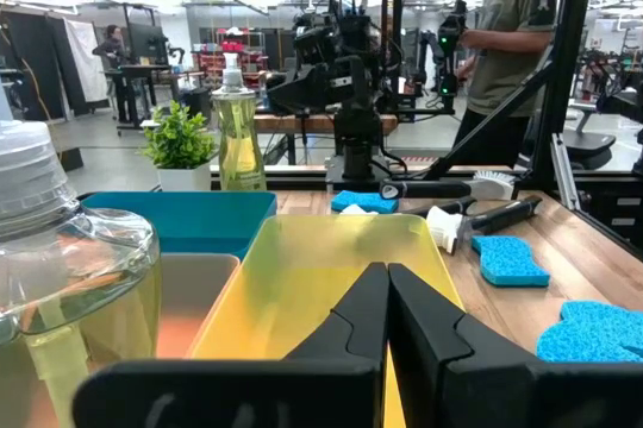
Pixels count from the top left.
The blue sponge at pixel [604, 333] within 20 in of the fingers' ends? True or false?
True.
